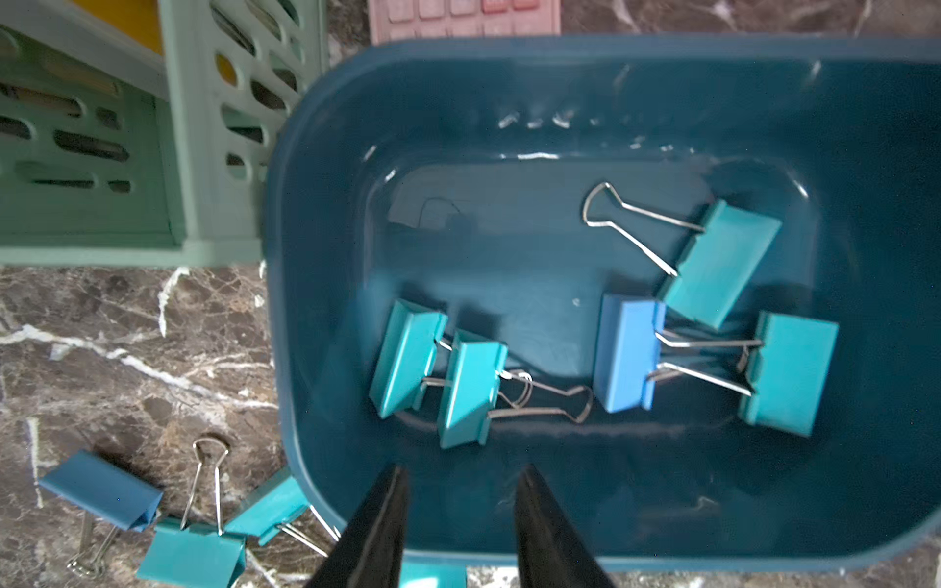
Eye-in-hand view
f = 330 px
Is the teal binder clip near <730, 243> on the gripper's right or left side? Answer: Right.
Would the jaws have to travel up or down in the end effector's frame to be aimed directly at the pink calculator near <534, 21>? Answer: Up.
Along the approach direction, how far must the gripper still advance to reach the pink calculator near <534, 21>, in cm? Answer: 10.6 centimetres.
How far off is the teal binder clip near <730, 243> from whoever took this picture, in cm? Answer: 15.0 centimetres.
